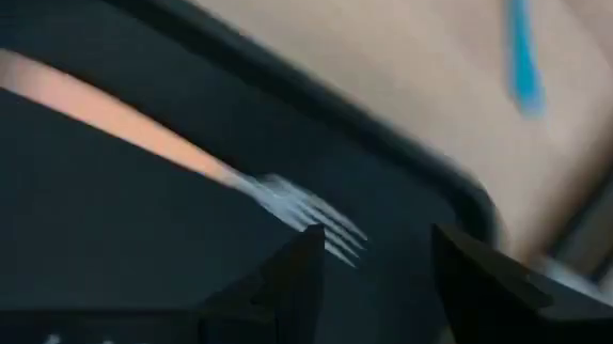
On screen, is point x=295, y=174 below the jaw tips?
No.
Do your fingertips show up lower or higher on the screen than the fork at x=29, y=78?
Lower.
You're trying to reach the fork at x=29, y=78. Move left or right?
Left.
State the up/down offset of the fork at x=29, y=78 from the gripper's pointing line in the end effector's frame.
Up by 0.043 metres.
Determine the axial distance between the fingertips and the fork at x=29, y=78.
Roughly 0.080 metres.
